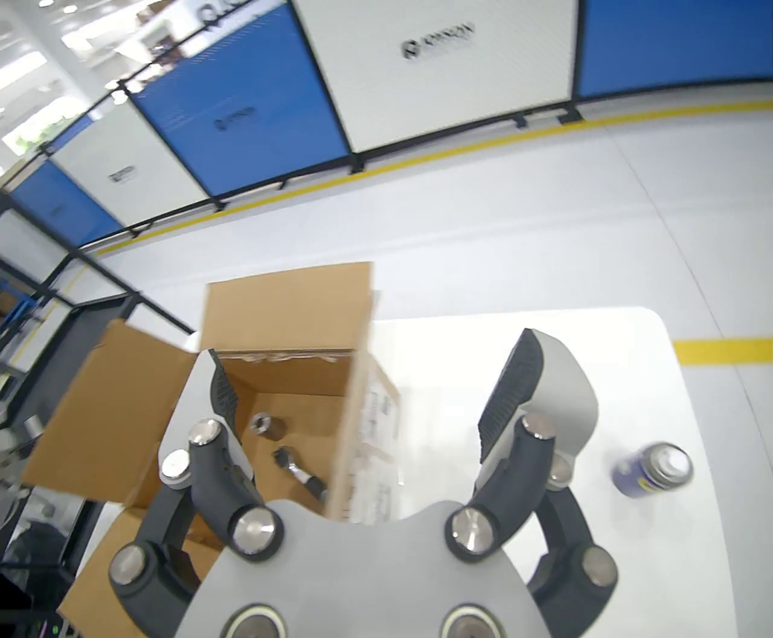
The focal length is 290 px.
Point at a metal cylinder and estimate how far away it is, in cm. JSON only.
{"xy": [264, 424], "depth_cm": 47.3}
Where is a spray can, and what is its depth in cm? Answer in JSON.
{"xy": [661, 466], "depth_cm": 24.8}
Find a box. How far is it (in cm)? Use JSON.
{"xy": [288, 338], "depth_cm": 39.9}
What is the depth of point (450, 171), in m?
1.901
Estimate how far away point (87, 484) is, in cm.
34.5
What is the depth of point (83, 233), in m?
3.073
